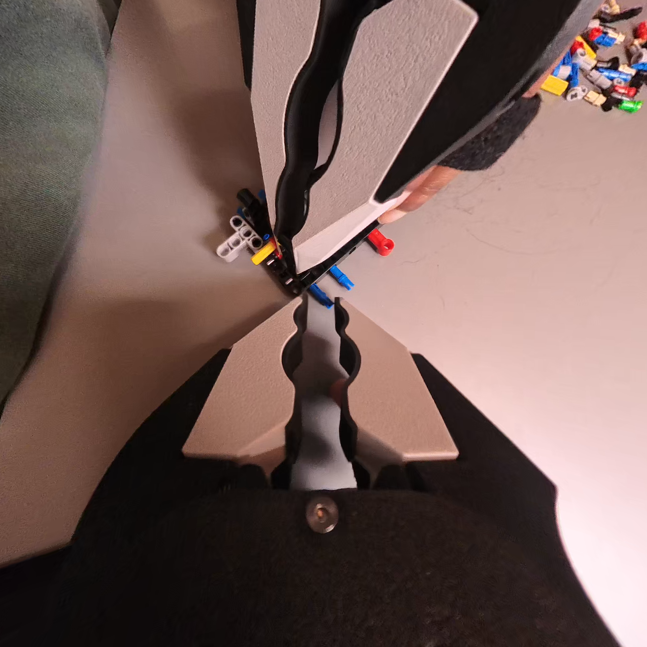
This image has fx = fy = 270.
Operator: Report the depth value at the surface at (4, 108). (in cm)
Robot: 11.6 centimeters
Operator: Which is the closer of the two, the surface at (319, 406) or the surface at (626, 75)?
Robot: the surface at (319, 406)
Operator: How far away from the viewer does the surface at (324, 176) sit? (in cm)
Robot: 9.0 centimeters
